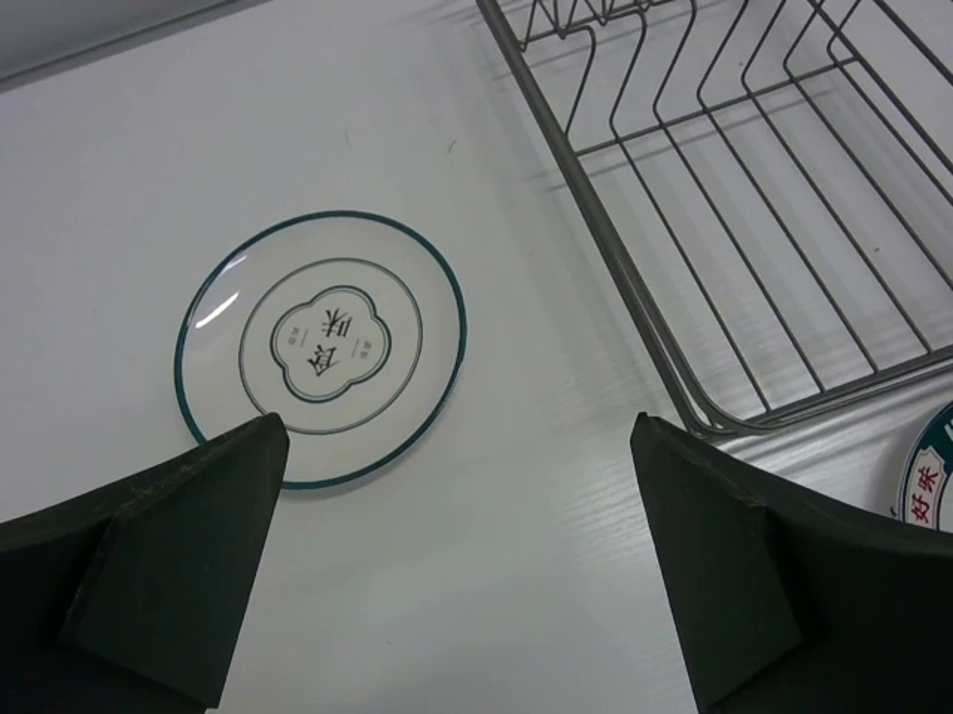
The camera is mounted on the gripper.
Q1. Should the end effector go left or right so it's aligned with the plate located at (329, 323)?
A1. It's left for the plate located at (329, 323).

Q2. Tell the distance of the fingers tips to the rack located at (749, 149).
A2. roughly 33.6 cm

